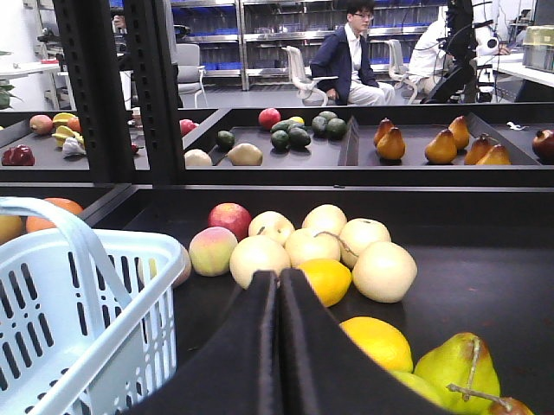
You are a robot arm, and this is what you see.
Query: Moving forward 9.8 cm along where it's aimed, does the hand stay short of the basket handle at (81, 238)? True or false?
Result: true
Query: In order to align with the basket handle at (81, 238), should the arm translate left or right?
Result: The basket handle at (81, 238) lies to the gripper's left.
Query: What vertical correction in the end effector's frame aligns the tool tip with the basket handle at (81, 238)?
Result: The up/down offset of the basket handle at (81, 238) from the tool axis, in the gripper's frame, is 6.3 cm down.
